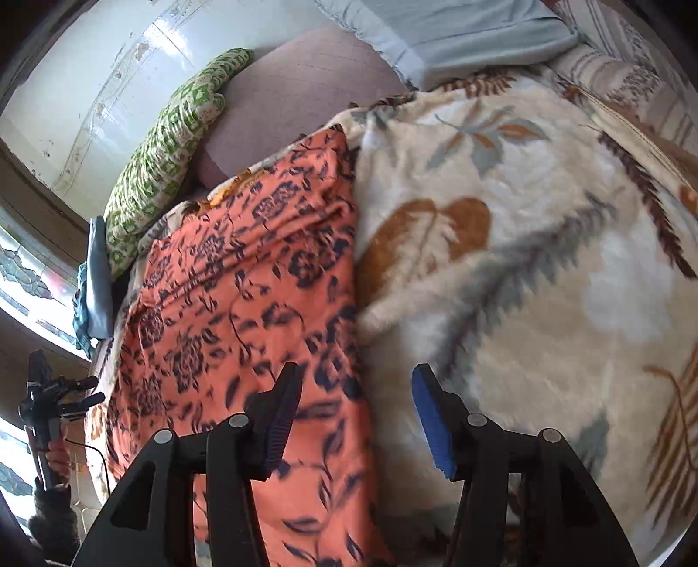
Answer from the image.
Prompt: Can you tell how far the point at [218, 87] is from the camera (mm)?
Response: 378 millimetres.

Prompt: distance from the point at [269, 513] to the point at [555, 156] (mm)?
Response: 404 millimetres.

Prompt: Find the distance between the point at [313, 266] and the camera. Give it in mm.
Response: 244 millimetres.

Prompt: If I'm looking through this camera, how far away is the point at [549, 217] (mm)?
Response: 171 millimetres.

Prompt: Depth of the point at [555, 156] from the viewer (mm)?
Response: 188 millimetres.

